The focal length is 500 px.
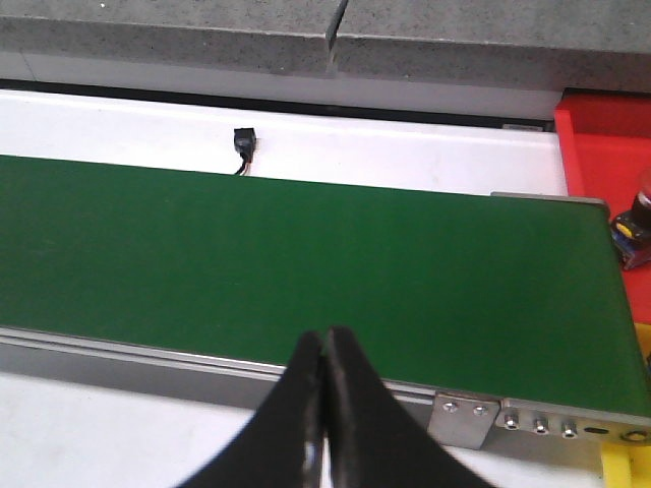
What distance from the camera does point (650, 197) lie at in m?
0.342

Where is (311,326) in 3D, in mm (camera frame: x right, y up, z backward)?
(-6, -56, -295)

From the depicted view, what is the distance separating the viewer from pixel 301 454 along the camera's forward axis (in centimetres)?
6.7

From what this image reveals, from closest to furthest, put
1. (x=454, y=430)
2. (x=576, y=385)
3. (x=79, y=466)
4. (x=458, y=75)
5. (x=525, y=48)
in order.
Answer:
(x=576, y=385), (x=454, y=430), (x=79, y=466), (x=525, y=48), (x=458, y=75)

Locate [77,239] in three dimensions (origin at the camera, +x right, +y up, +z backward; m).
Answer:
(-0.170, -0.005, -0.351)

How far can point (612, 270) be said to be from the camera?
12.20 inches

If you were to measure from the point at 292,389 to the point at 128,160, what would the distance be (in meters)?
0.476

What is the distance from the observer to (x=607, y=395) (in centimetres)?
25.9

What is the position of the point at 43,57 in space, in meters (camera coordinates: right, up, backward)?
(-0.311, 0.195, -0.564)

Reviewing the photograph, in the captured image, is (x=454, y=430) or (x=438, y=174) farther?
(x=438, y=174)

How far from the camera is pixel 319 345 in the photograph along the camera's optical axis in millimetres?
103

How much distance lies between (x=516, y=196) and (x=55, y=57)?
0.507 m

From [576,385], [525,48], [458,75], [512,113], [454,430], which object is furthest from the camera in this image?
[512,113]

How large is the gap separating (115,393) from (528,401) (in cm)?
26.6

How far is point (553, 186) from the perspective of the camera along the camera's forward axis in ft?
1.494

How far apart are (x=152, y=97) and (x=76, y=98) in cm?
9.0

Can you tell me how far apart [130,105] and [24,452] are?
377 millimetres

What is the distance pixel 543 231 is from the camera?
33.2cm

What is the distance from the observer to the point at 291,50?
0.481m

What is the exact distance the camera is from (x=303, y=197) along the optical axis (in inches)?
14.34

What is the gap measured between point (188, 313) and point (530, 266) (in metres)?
0.213

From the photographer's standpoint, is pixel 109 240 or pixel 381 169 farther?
pixel 381 169

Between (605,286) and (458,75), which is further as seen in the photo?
(458,75)
